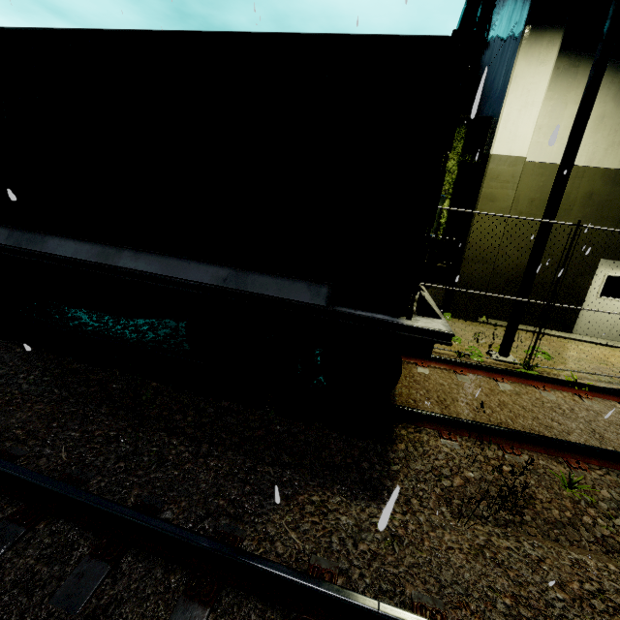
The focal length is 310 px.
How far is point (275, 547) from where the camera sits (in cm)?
230

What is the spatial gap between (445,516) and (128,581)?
2.61m

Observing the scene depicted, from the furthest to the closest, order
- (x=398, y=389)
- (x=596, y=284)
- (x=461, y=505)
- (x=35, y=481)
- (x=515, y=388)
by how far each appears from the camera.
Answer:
(x=596, y=284)
(x=515, y=388)
(x=398, y=389)
(x=461, y=505)
(x=35, y=481)

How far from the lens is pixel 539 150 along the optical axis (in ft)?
30.3

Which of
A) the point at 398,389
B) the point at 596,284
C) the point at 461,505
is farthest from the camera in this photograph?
the point at 596,284

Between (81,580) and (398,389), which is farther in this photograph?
(398,389)

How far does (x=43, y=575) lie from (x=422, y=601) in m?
2.46

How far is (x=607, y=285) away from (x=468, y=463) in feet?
33.3

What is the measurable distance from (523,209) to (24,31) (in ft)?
38.5

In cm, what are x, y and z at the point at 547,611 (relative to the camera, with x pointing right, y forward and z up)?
(166, 216, -210)

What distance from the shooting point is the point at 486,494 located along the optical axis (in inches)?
125

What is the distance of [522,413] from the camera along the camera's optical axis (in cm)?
468

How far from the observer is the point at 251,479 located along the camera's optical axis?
9.73ft

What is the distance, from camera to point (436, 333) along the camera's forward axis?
3.21 metres

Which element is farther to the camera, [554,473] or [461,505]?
[554,473]

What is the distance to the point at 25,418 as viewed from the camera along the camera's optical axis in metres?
3.30

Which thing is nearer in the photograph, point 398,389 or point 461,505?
point 461,505

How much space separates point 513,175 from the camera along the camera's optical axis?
9117mm

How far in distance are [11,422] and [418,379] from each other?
211 inches

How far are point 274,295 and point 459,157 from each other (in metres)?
10.9

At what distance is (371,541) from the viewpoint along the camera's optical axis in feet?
8.19

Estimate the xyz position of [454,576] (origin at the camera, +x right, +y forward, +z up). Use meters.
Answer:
(1.08, 2.31, -1.99)

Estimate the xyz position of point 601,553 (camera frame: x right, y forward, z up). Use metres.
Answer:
(2.58, 2.75, -2.16)
